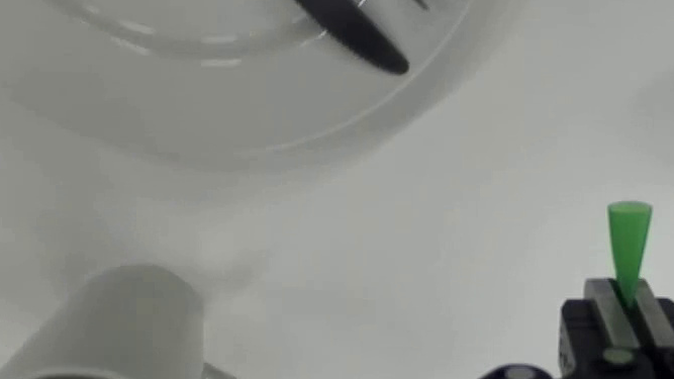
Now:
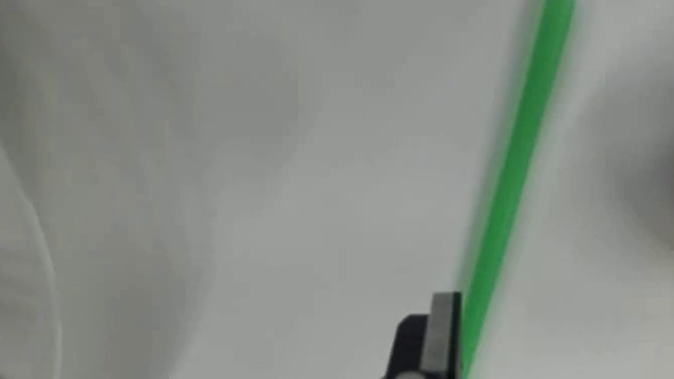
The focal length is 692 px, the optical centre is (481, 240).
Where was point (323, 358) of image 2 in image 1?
[528, 131]
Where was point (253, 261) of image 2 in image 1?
[530, 49]
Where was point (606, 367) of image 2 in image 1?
[666, 207]
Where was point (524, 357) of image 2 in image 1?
[630, 180]
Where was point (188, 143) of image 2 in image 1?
out of view
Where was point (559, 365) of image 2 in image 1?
[644, 194]
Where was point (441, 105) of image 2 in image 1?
[667, 2]
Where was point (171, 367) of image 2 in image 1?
[444, 99]
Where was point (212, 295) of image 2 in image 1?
[496, 61]
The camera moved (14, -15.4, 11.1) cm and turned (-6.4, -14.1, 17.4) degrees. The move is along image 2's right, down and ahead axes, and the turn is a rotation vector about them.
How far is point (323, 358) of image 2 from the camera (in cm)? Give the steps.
Match in image 1: (528, 131)
Lens distortion: small
Corrected for the turn = (528, 131) rotated by (6.4, 14.1, -17.4) degrees = (656, 8)
Shift in y = 8 - 358 = -350 px
Pixels from centre = 8 - 240 = -232 px
Depth = (focal length * move down - pixels from centre * move ahead) / shift = (692 * (-15.4) - (-232) * 11.1) / (-350) = (-10656.8 - (-2575.2)) / (-350) = -8081.6 / (-350) = 23.1 cm
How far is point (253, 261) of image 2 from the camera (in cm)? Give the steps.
Match in image 1: (530, 49)
Lens distortion: small
Corrected for the turn = (530, 49) rotated by (6.4, 14.1, -17.4) degrees = (633, -79)
Shift in x = 633 - 253 = 380 px
Pixels from centre = 633 - 481 = 152 px
Depth = (focal length * move right - pixels from centre * move ahead) / shift = (692 * 14 - 152 * 11.1) / 380 = (9688 - 1687.2) / 380 = 8000.8 / 380 = 21.1 cm
